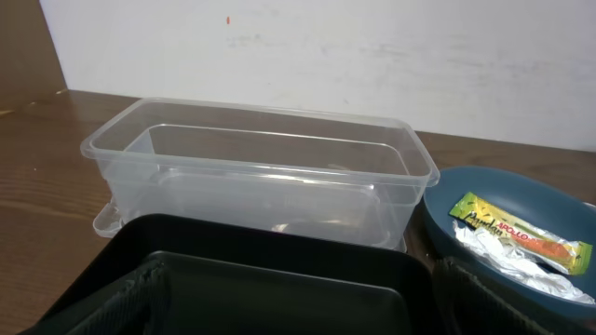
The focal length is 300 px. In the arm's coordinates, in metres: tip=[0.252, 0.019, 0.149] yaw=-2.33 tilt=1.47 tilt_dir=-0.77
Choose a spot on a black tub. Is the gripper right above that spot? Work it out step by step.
Black tub: at (278, 270)
Spot straight below the gripper: below the picture
Offset right in the picture ≈ -0.003 m
Offset up in the picture ≈ 0.132 m
Picture right, in the arm's axes = (cos(yaw), sin(yaw)) = (cos(-2.33), sin(-2.33)) = (-0.688, -0.725)
Picture up, in the arm's axes = (-sin(yaw), cos(yaw)) = (0.725, -0.688)
Move = offset right × picture right + offset up × picture up = -0.003 × (-0.688, -0.725) + 0.132 × (0.725, -0.688) = (0.098, -0.089) m
New position = tip + move = (0.252, 0.019) + (0.098, -0.089) = (0.350, -0.070) m
Length of the move = √(0.098² + (-0.089)²) = 0.132 m
Lined up (within 0.02 m)? 0.132 ≥ 0.02, so no
